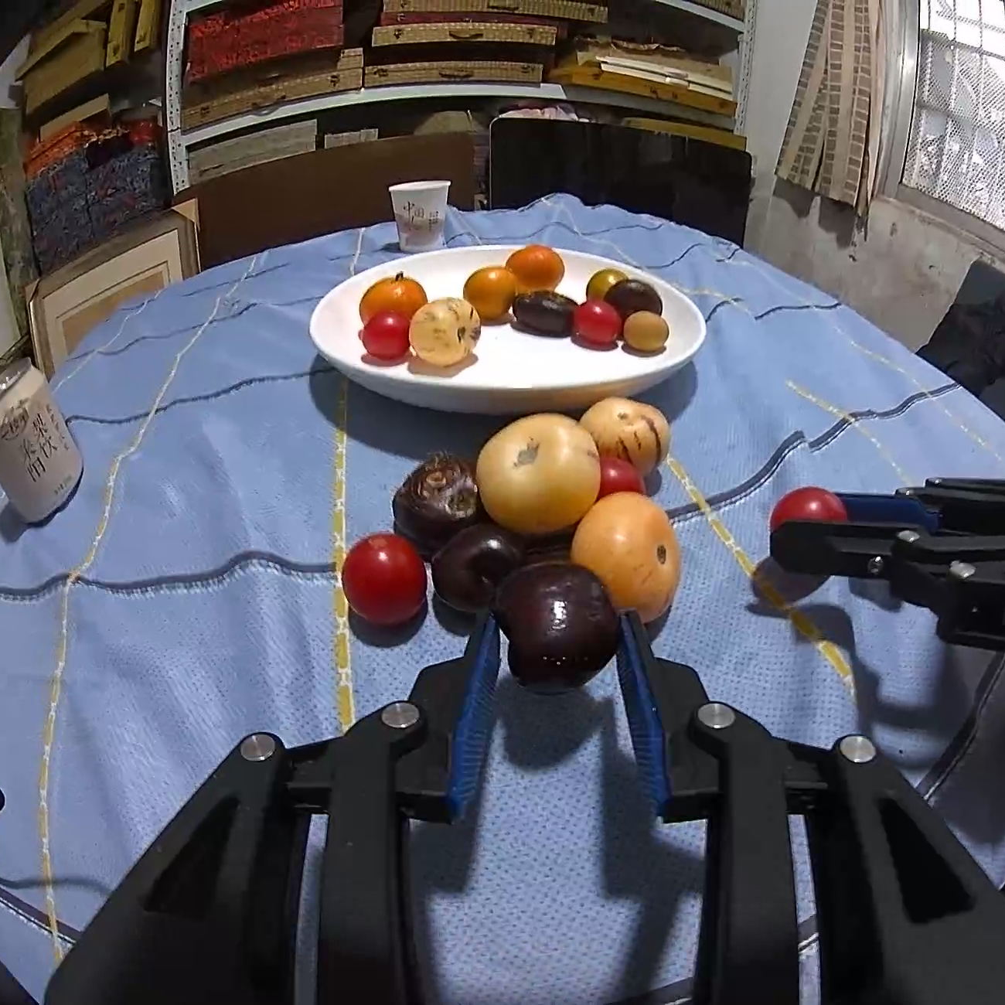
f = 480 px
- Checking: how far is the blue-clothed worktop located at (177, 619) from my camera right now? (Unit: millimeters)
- About 142 mm.
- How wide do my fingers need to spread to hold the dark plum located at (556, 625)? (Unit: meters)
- About 0.027 m.
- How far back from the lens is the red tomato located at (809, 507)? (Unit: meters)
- About 0.155 m.
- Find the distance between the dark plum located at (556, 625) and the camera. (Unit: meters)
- About 0.106 m.
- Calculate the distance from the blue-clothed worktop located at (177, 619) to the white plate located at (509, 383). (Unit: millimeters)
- About 173 mm.
